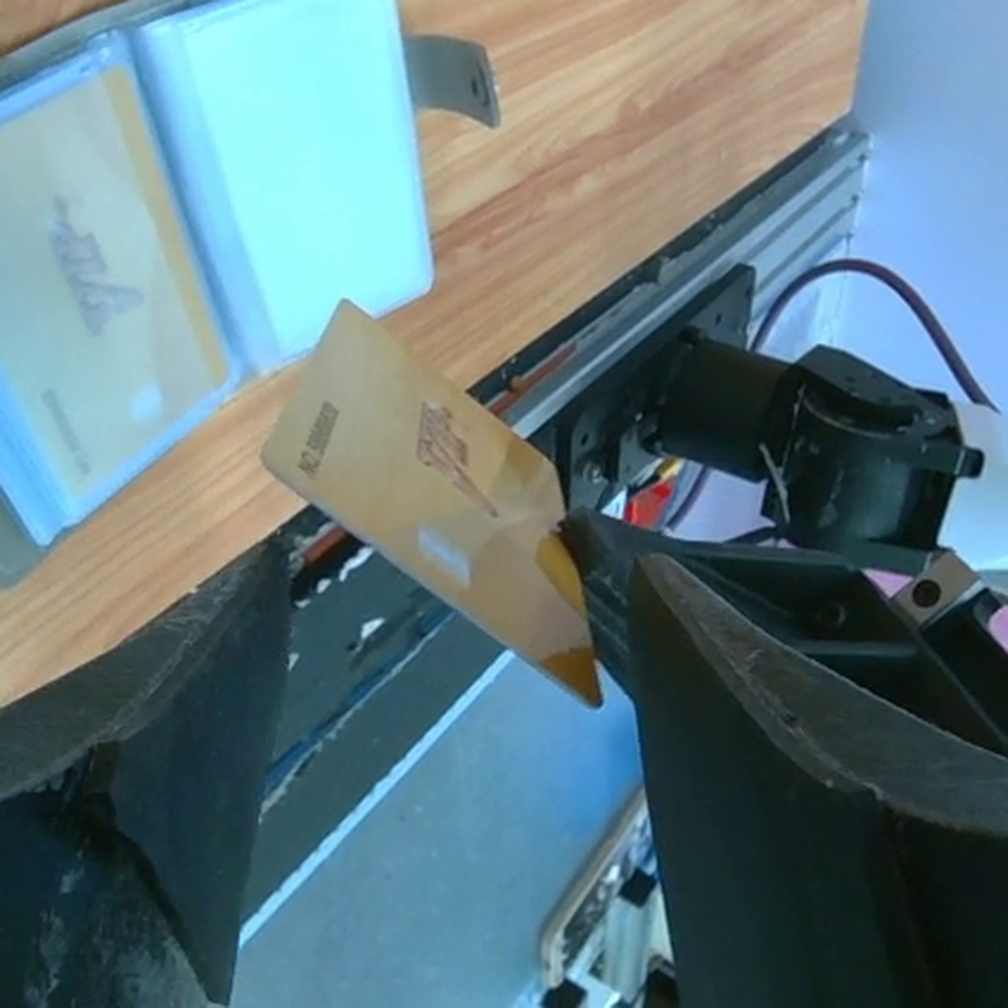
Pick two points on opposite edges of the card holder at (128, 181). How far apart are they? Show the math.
Physical span ≈ 9.8 cm
Opposite edges: (33, 42), (258, 371)
Span in the image = sqrt((258 - 33)^2 + (371 - 42)^2) = 399 px
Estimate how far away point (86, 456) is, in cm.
24.0
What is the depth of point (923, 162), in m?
0.695
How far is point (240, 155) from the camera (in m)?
0.243
